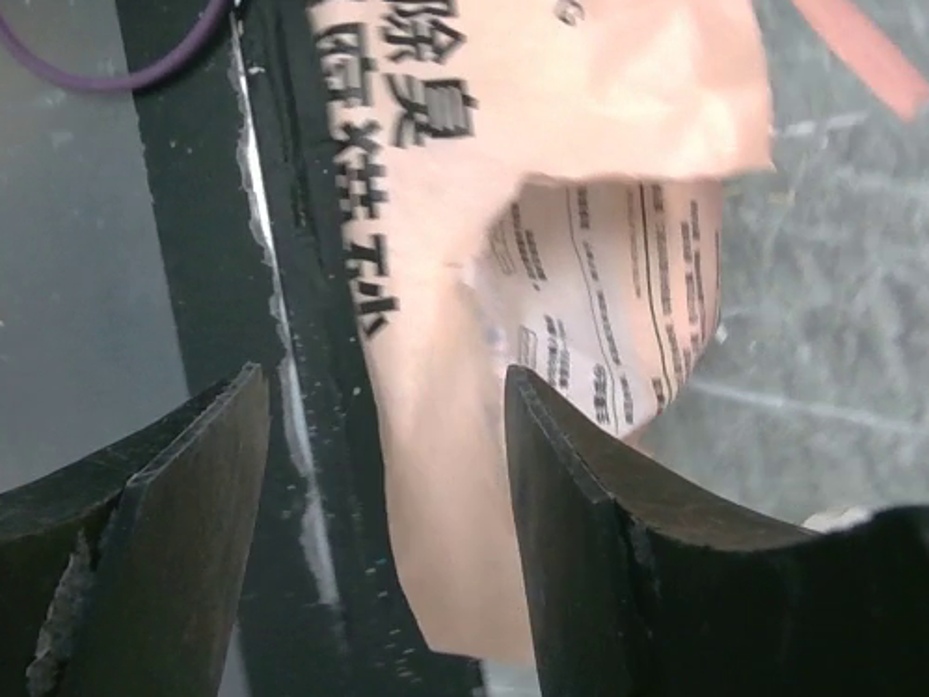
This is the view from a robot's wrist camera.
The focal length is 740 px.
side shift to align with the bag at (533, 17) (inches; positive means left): -1.6
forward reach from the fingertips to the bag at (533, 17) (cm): 11.3
